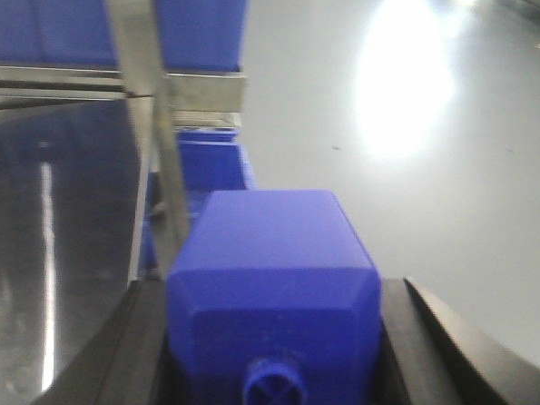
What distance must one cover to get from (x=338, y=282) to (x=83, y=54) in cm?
73.7

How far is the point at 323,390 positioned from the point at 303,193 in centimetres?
5.0

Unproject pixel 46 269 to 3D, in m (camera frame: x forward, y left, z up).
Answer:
(0.387, 0.189, -0.056)

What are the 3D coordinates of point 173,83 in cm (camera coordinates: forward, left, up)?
(75.3, 16.2, 20.0)

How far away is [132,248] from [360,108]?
2024 millimetres

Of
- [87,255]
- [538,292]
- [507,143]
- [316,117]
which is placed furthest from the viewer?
[316,117]

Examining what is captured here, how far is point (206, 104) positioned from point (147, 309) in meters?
0.72

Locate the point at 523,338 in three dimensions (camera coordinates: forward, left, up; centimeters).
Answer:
(122.6, -68.1, -36.5)

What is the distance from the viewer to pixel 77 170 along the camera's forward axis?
0.51 meters

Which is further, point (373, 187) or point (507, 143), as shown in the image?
point (507, 143)

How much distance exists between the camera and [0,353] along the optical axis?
325mm

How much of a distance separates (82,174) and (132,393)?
474mm

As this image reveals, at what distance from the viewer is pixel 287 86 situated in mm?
2509

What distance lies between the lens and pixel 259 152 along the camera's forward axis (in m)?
1.99

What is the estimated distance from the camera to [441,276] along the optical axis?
4.590 feet

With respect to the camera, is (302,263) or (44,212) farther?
(44,212)

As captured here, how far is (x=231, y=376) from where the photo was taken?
0.277 feet

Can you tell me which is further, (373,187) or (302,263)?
(373,187)

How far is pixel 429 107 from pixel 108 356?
238.5 centimetres

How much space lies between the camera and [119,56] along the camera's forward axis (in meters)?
0.65

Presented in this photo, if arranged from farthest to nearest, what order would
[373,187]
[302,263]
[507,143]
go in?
[507,143]
[373,187]
[302,263]

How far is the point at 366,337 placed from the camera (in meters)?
0.09

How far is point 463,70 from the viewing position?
101.89 inches
